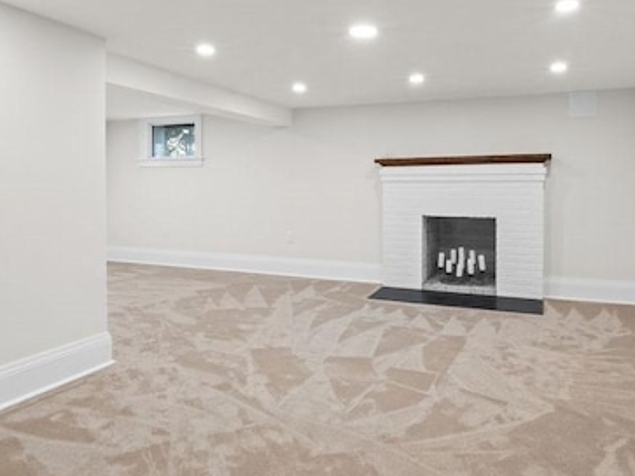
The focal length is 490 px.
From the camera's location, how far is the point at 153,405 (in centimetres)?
281

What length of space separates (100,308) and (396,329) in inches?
89.6

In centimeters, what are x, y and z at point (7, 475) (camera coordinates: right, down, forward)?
(-128, 97, 219)

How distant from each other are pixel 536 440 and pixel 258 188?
4.95m

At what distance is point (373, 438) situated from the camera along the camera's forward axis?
2.42 m

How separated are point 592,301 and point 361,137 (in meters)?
3.15

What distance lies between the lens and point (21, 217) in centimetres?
285

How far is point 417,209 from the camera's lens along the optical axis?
5.61m

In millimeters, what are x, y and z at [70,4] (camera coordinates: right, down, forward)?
(-1356, -1295, 2627)

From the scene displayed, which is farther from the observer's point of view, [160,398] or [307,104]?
[307,104]

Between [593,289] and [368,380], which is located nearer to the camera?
[368,380]

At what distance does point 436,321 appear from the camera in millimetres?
4418

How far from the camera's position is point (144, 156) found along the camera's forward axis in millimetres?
7380

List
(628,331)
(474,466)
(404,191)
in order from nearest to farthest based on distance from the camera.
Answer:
(474,466), (628,331), (404,191)

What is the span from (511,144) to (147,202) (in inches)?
205

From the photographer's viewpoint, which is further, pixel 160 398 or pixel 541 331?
pixel 541 331

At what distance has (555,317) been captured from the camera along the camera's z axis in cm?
445

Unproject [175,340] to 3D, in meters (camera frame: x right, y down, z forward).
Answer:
(-1.08, 0.77, 3.90)

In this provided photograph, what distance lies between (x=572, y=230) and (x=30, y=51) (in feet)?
16.7

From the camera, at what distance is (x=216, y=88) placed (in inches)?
192

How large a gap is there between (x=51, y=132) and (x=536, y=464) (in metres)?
3.13

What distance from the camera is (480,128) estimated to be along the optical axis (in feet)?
17.6

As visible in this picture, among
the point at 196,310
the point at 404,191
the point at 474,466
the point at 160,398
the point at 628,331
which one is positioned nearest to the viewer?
the point at 474,466
